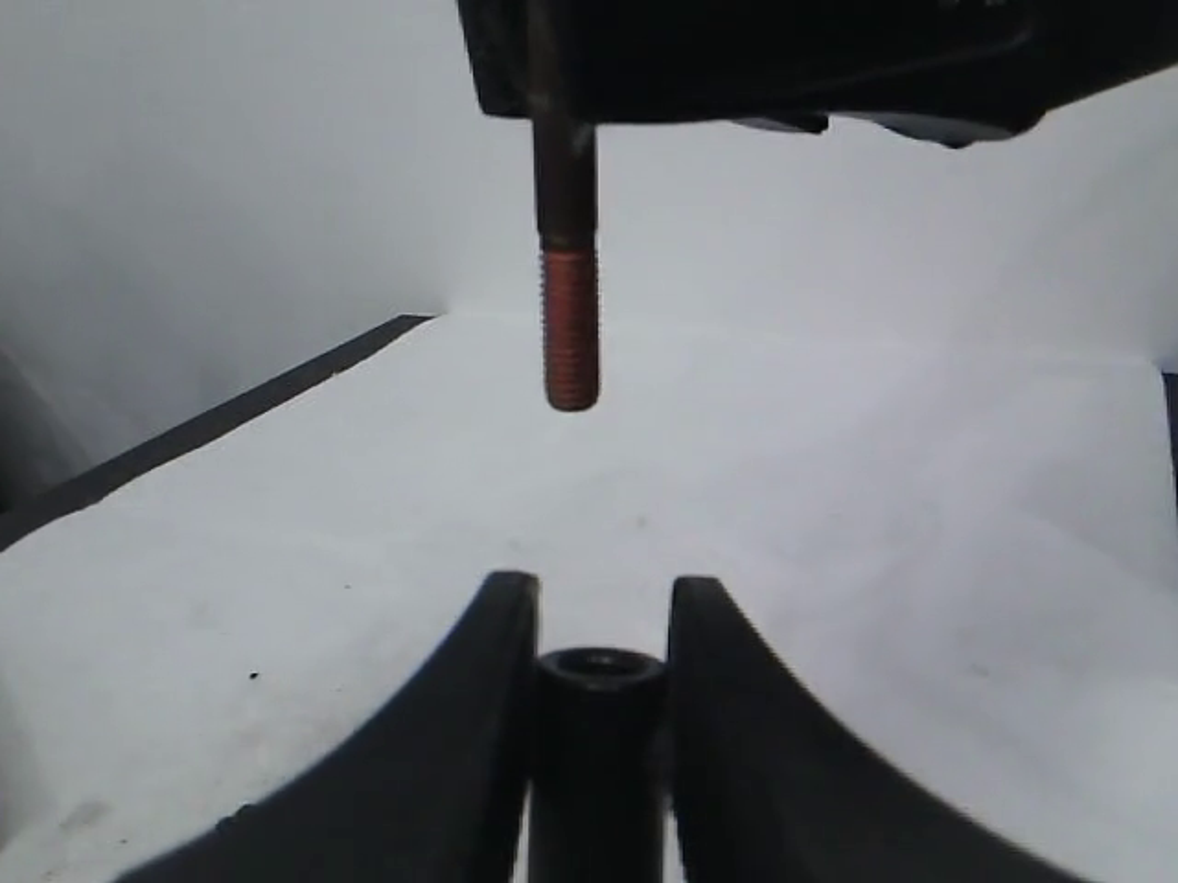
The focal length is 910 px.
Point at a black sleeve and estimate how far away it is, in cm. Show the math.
Position in the image: (599, 727)
Edge pixels: (535, 763), (665, 769)
Apparent span = √((665 - 535)² + (769 - 763)²) = 130 px
Physical span ≈ 1.6 cm
Distance = focal length · physical span / apparent span = 910 · 1.6 / 130 = 11.2 cm
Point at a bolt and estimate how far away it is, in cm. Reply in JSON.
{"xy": [567, 313], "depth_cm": 14.0}
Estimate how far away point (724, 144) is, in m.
0.714
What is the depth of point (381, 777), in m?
0.072
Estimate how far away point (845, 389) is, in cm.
63.7
